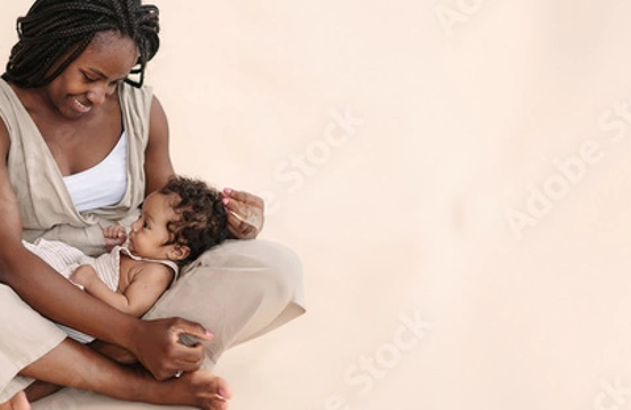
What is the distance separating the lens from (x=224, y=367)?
307 cm

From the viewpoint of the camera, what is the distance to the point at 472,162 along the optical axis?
14.0ft

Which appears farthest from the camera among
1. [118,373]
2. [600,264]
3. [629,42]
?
[629,42]

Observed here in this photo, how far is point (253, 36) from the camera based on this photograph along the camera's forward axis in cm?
440

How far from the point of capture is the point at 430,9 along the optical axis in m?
4.46

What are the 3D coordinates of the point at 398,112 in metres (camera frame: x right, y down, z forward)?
(0.30, -0.34, 4.39)

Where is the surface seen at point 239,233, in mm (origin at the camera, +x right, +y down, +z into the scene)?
(-179, 67, 2871)

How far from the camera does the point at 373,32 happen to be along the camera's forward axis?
4.48m

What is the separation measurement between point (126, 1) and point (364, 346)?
1.13 meters

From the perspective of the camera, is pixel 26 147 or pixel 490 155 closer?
pixel 26 147

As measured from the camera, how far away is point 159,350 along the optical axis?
2.67 meters

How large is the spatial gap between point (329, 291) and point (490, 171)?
956 mm

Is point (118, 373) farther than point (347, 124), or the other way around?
point (347, 124)

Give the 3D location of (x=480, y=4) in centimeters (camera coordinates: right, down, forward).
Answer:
(61, -74, 446)

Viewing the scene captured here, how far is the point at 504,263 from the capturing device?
3794 mm

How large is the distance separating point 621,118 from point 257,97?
131cm

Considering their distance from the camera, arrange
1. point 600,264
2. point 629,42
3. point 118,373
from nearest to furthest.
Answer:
point 118,373, point 600,264, point 629,42

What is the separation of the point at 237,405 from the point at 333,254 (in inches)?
42.6

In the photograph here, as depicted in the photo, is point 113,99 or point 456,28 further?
point 456,28

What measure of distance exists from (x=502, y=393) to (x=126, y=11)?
1305 mm

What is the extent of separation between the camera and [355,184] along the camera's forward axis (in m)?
4.24

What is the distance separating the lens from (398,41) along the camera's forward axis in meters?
4.46

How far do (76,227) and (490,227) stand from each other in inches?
63.3
